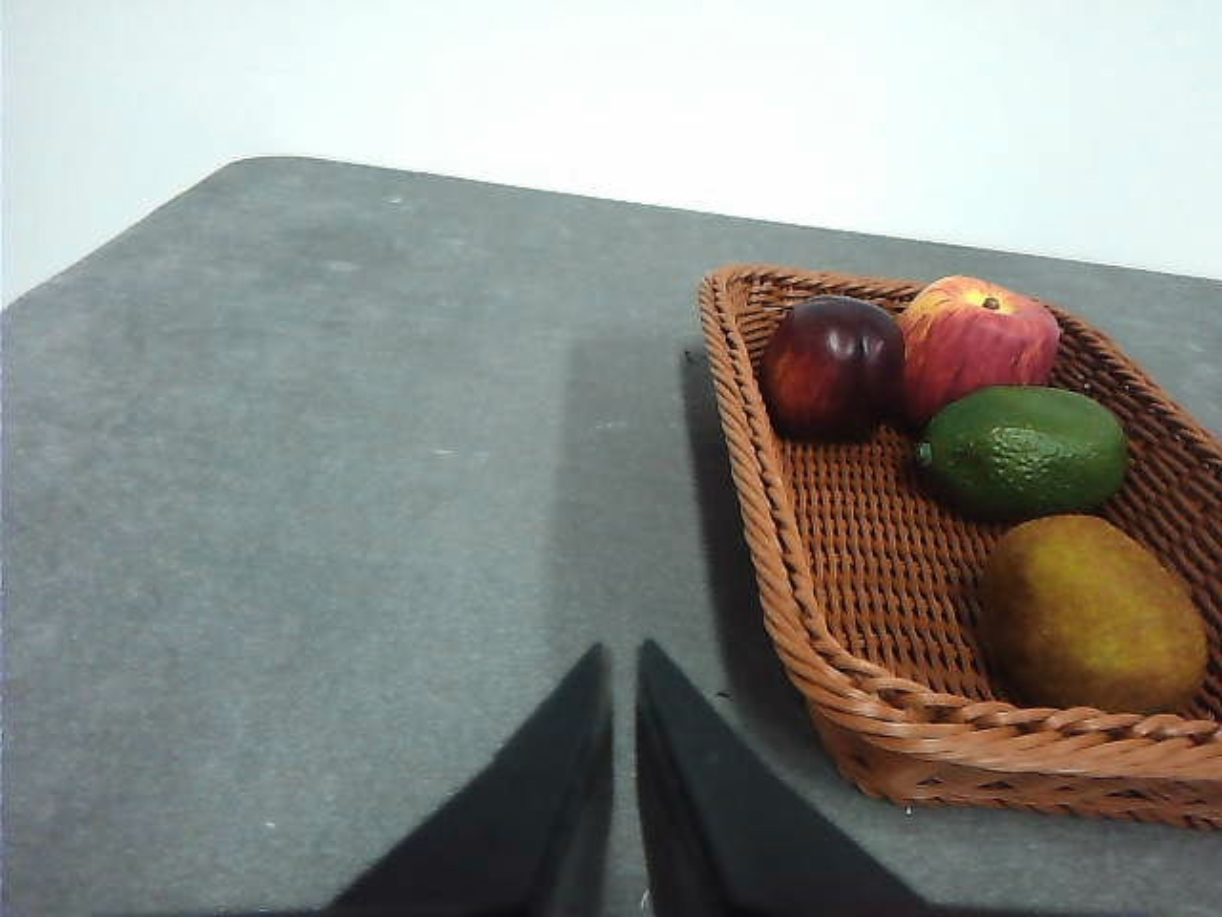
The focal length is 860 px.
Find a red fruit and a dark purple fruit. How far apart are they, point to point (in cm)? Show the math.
Red fruit: pixel (980, 341), depth ≈ 37.0 cm
Dark purple fruit: pixel (833, 369), depth ≈ 36.7 cm
Gap in the image plane ≈ 6.4 cm
Depth gap = 37.0 - 36.7 = 0.3 cm
Straight-line distance = √(gap in the image plane² + depth gap²) = √(6.4² + 0.3²) = 6.4 cm
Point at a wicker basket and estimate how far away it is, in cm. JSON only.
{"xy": [869, 719], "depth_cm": 20.1}
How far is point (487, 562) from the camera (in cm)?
31.1
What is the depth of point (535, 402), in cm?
41.4
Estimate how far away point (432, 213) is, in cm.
62.5
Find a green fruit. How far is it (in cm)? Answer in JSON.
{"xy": [1024, 449], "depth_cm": 33.3}
